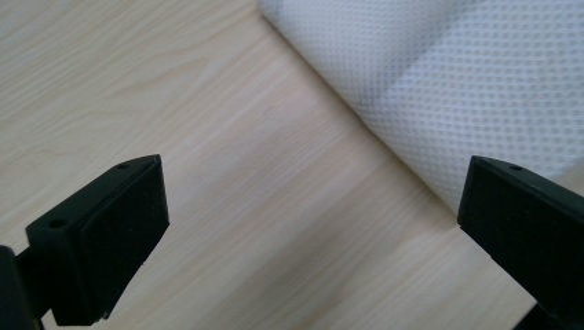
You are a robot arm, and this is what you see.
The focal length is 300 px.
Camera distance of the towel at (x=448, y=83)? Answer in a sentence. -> The towel at (x=448, y=83) lies at roughly 6.4 inches from the camera.
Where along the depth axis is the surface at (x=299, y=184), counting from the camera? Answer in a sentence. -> The surface at (x=299, y=184) appears at a camera distance of 7.0 inches.
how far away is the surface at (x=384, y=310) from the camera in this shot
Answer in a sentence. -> Seen from the camera, the surface at (x=384, y=310) lies at a depth of 6.2 inches.
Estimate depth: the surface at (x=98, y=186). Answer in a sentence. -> From where the picture was taken, the surface at (x=98, y=186) is about 2.8 inches away.
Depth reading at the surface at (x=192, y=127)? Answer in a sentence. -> The surface at (x=192, y=127) lies at roughly 7.5 inches from the camera.
